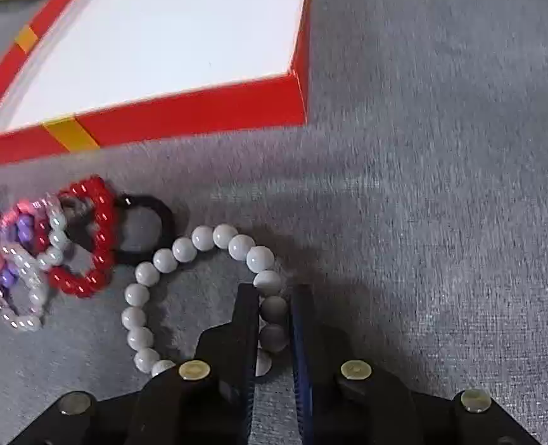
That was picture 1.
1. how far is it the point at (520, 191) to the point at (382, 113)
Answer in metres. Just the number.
0.075
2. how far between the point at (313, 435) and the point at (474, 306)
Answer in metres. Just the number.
0.084
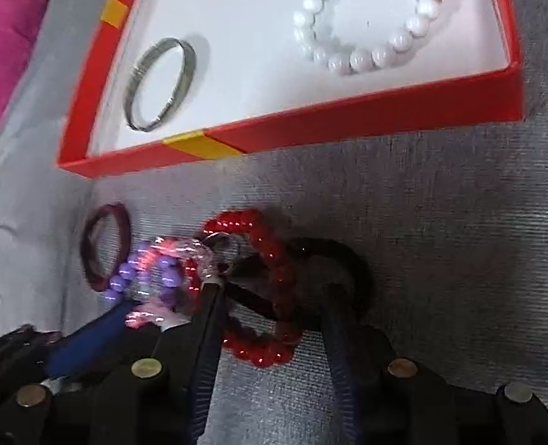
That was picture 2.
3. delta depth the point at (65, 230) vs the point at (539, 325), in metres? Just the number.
0.161
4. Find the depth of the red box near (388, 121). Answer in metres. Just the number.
0.125
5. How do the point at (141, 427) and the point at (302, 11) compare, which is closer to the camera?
point at (141, 427)
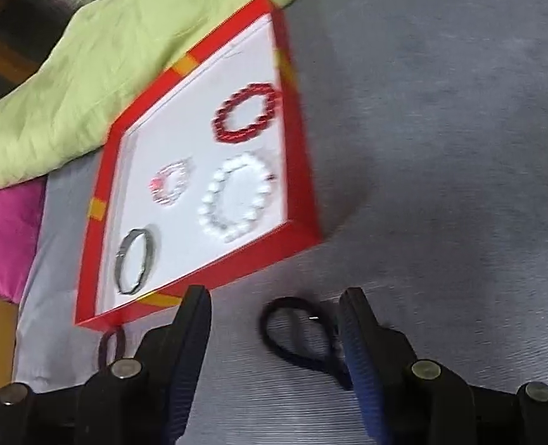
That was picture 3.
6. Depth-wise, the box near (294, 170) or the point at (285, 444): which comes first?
point at (285, 444)
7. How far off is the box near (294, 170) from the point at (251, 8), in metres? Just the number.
0.222
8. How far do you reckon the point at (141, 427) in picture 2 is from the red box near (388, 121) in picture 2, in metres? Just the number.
0.116
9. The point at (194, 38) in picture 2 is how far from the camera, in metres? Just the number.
0.215
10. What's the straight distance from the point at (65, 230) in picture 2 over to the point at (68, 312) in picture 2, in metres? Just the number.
0.061
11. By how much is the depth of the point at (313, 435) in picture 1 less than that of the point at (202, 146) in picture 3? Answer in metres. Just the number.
0.264
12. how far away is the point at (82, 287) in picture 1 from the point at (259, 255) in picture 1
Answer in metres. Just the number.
0.080
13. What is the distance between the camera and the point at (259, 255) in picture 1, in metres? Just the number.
0.139
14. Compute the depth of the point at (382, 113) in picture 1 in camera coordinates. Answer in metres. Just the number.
0.175
